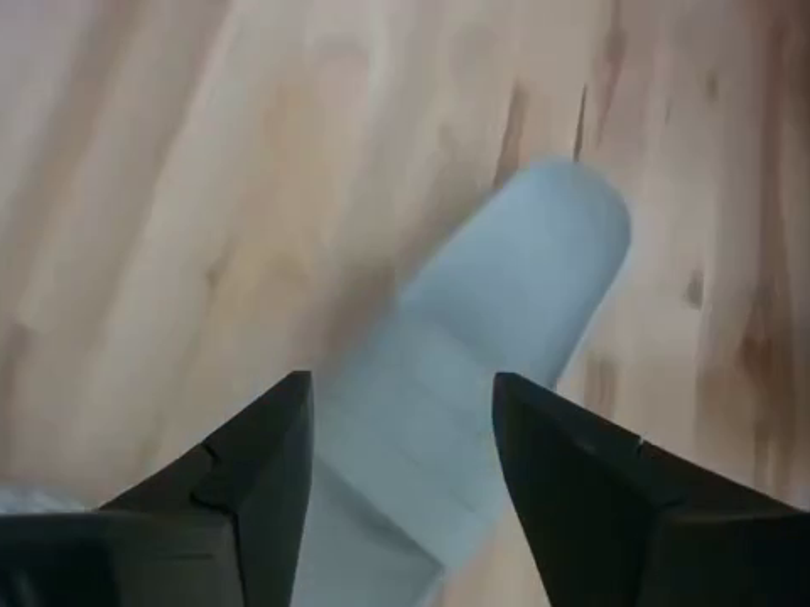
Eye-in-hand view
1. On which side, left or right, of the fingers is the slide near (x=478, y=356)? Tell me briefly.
Right, I think.
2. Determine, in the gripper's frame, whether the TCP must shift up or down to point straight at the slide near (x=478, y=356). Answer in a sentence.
It's down.
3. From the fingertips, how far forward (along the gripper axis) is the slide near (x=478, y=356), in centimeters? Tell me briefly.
Around 14.3 cm to go.
